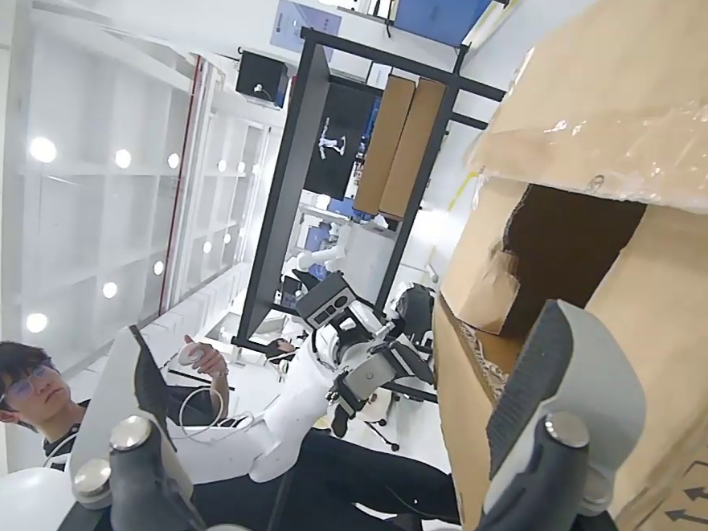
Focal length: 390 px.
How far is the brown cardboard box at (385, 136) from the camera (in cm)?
85.3
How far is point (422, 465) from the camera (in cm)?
97.8
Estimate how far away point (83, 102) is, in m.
3.734
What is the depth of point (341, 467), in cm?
91.2
